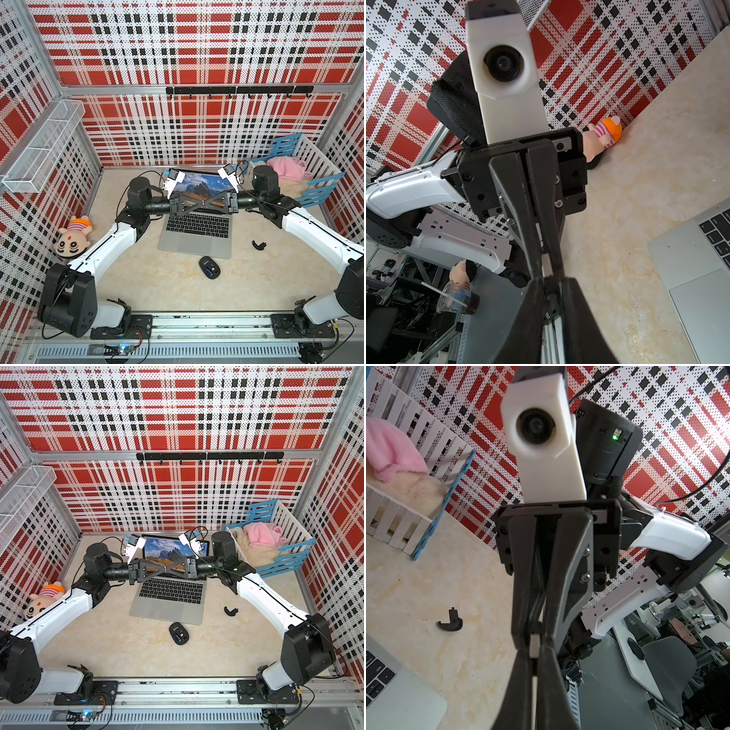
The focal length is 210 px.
<question>Which way should you move, and how far in each direction, so you point directly at the wireless mouse receiver at 534,646, in m?</question>
<answer>0.001 metres to the right, 0.009 metres up</answer>
